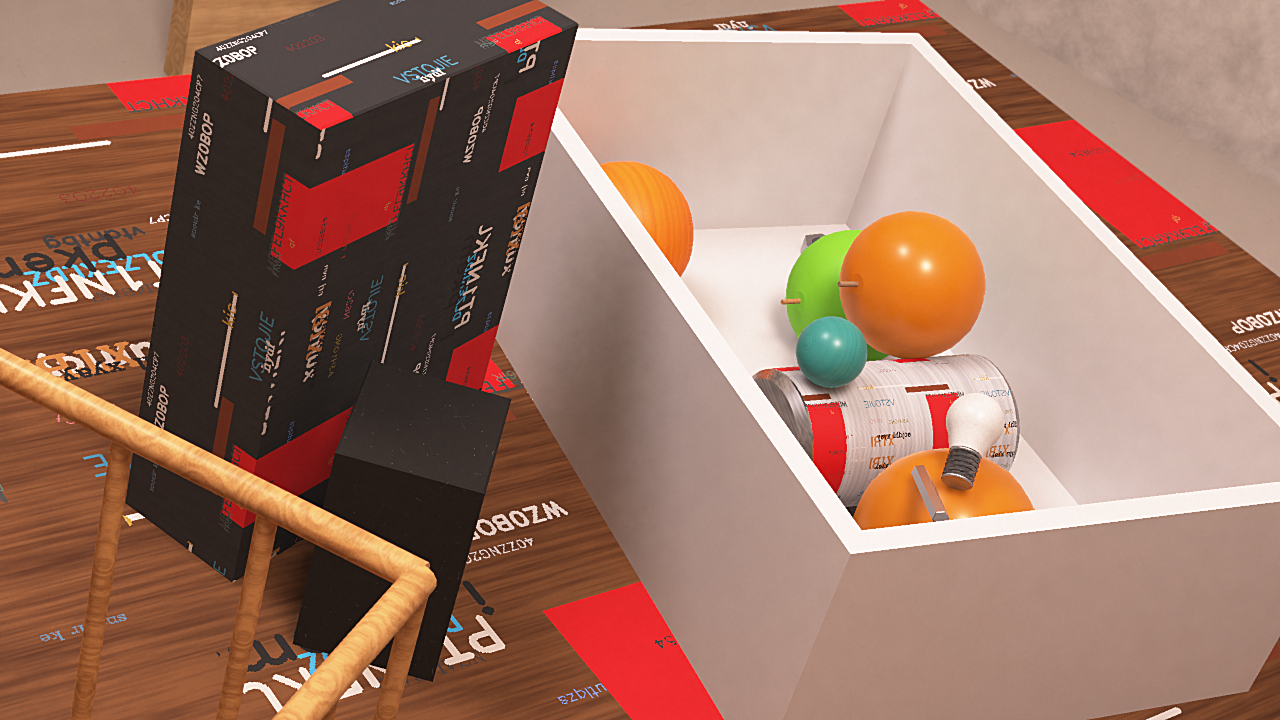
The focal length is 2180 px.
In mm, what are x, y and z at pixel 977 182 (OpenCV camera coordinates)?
(174, -91, 1121)

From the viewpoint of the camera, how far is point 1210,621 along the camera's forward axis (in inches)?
36.76

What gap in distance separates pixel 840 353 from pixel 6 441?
357 mm

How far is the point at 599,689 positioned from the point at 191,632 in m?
0.164

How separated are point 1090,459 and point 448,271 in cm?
35.1

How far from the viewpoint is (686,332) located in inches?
35.17

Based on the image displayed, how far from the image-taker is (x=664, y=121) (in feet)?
3.693

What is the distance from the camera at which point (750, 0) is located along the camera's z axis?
11.413ft

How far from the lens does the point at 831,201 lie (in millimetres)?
1214

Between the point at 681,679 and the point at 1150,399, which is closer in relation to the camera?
the point at 681,679

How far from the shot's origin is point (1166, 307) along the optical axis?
39.50 inches

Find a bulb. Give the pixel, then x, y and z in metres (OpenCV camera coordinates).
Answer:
[970, 437], at (0.137, 0.032, 0.903)

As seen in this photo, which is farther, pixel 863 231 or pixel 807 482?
pixel 863 231

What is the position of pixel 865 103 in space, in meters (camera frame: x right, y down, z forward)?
(0.122, -0.139, 1.177)

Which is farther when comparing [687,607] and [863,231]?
[863,231]

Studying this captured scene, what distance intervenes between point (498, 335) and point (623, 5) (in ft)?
7.722

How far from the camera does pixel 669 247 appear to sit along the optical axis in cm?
106.4

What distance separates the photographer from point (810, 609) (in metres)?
0.822
